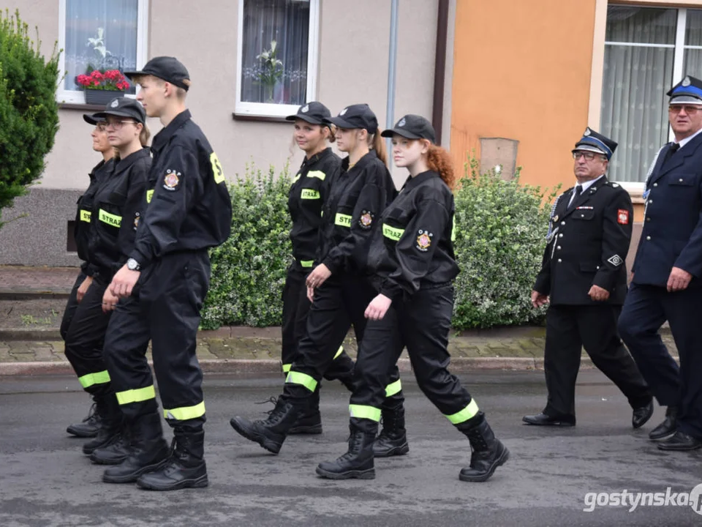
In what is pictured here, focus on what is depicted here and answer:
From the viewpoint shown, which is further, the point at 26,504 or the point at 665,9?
the point at 665,9

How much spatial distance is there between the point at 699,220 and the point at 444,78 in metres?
8.47

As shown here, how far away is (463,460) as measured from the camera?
6.37 metres

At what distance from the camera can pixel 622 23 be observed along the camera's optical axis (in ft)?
52.0

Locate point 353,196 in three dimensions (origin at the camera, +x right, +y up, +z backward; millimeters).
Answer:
(14, 377, -6360)

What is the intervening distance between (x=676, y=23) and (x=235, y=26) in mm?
6253

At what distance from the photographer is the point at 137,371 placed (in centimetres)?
557

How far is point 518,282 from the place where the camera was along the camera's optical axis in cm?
1086

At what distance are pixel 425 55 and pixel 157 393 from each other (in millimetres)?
7831

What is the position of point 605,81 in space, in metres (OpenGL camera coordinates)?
(3.62, 2.58, -16.08)

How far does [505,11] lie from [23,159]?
23.7 feet

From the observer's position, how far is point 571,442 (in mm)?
6895

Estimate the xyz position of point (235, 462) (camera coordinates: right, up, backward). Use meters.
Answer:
(-0.63, -1.08, -6.13)

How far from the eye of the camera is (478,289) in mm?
10804

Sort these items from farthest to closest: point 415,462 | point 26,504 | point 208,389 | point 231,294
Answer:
point 231,294
point 208,389
point 415,462
point 26,504

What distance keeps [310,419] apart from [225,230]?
1.72m

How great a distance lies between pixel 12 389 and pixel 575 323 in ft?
13.4

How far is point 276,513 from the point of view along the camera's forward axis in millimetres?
5188

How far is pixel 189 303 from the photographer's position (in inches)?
217

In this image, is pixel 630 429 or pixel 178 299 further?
pixel 630 429

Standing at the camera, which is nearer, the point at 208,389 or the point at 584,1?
the point at 208,389

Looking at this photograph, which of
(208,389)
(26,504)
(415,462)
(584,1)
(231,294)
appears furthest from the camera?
(584,1)

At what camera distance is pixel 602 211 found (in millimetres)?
7333
